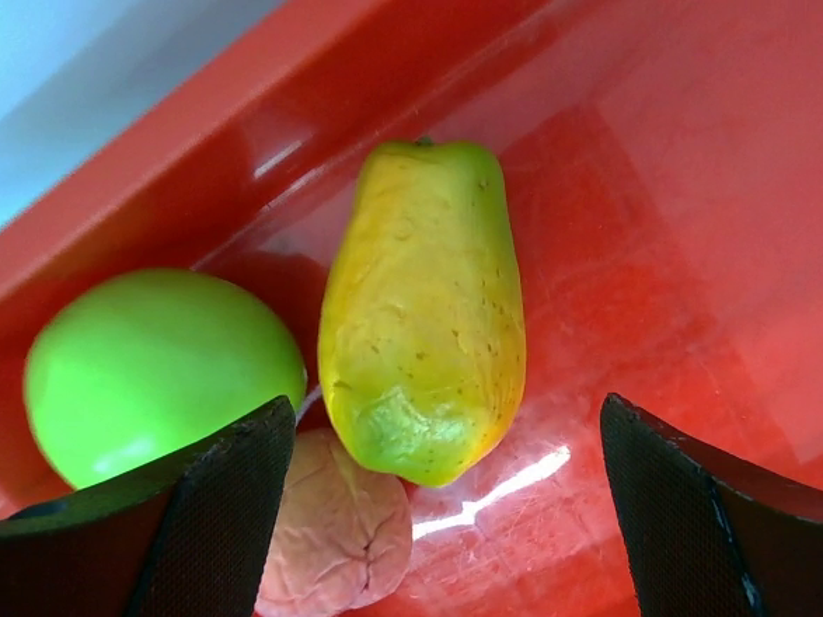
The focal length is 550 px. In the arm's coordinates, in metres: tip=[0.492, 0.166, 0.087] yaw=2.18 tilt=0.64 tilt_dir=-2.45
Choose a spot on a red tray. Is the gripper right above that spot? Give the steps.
Red tray: at (697, 150)
Spot straight below the gripper: (443, 398)
Error right in the picture ≈ 0.085 m
Error up in the picture ≈ 0.070 m
Picture right, in the arm's axes = (cos(yaw), sin(yaw)) = (cos(2.18), sin(2.18)) = (-0.572, 0.820)
Picture up, in the arm's axes = (-sin(yaw), cos(yaw)) = (-0.820, -0.572)
Move = error right × picture right + error up × picture up = 0.085 × (-0.572, 0.820) + 0.070 × (-0.820, -0.572) = (-0.106, 0.030) m
Target = tip + move = (0.492, 0.166) + (-0.106, 0.030) = (0.386, 0.196) m
Length of the move = √((-0.106)² + 0.030²) = 0.110 m
Lined up (within 0.02 m)? 0.110 ≥ 0.02, so no
